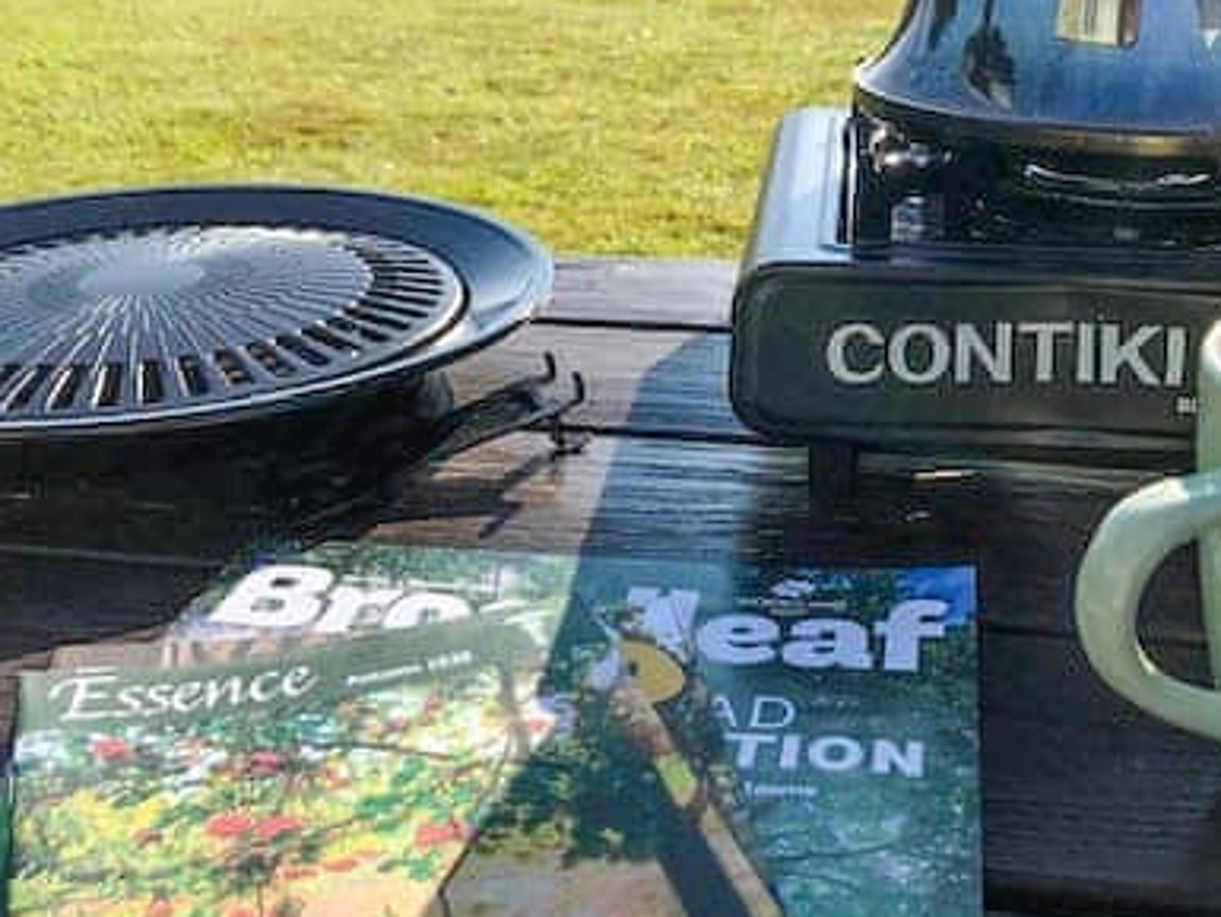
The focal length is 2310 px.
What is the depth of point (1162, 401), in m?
0.580
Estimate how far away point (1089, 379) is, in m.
0.580
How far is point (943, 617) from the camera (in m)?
0.534
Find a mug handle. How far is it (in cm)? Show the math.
Position in the image: (1127, 588)
Opposite edges: (1168, 480), (1181, 728)
Apparent span = sqrt((1181 - 1168)^2 + (728 - 480)^2) = 248 px
True span: about 4.7 cm
Depth = focal length * true span / apparent span = 2310 * 4.7 / 248 = 43.8 cm
